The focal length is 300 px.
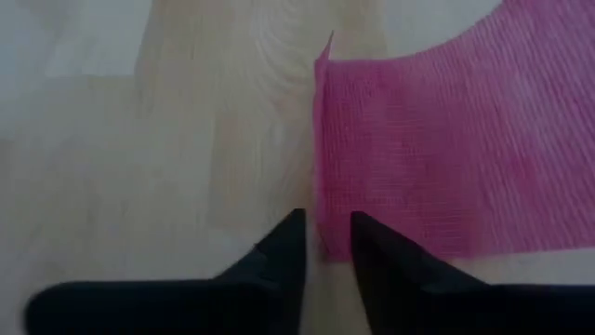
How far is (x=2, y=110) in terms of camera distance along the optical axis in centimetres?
13.8

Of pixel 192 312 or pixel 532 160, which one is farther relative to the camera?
pixel 532 160

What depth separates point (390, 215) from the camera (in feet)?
0.38

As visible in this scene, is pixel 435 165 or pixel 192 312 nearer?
pixel 192 312

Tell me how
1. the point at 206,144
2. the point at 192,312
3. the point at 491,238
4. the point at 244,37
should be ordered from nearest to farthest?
the point at 192,312 < the point at 491,238 < the point at 206,144 < the point at 244,37

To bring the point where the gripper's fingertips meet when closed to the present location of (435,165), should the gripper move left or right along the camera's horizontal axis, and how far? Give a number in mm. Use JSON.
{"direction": "right", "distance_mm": 45}

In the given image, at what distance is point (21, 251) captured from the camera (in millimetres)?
112

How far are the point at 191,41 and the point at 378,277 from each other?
149 mm

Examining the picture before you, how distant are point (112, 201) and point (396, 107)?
0.13 metres

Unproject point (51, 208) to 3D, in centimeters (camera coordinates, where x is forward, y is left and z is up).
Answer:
(11.9, 9.9, -1.6)

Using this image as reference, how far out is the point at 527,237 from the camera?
0.374 ft

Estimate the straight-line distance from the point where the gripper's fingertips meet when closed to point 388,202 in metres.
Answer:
0.03

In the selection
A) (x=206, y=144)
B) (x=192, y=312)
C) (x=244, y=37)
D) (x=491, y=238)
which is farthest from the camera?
(x=244, y=37)

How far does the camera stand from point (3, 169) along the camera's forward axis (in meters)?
0.12

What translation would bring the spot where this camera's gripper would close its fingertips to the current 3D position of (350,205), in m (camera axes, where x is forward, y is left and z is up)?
(0.009, -0.009, 0.005)

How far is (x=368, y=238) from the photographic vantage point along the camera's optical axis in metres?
0.08

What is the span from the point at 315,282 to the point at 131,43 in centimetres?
15.2

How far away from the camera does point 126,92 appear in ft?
0.47

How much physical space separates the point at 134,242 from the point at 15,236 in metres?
0.04

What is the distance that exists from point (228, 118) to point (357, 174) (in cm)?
6.5

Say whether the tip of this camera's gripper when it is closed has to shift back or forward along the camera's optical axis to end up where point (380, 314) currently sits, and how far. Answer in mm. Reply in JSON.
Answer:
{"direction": "back", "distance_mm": 33}

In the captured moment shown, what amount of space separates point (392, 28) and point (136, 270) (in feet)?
0.57

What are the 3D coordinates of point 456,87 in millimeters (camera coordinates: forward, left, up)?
(140, -73, 38)

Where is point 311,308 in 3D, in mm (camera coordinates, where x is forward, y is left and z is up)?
(107, -4, -49)

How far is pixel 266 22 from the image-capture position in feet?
0.55

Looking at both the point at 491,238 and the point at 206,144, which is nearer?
the point at 491,238

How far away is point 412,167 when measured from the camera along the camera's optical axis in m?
0.12
